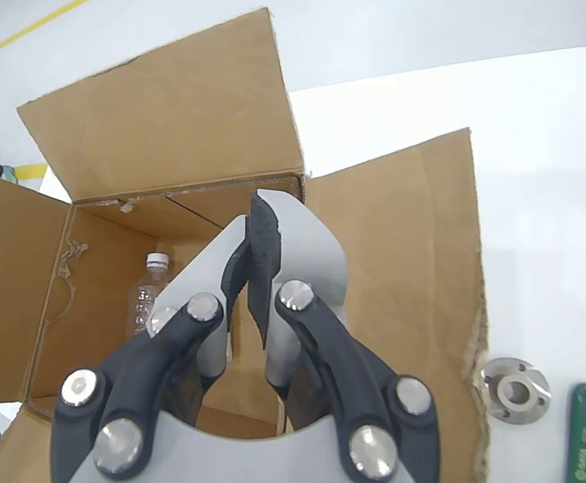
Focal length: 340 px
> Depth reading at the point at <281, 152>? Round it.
around 27cm
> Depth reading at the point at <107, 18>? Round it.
around 194cm
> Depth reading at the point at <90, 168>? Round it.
around 34cm
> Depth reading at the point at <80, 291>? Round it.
around 39cm
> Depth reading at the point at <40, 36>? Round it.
around 229cm
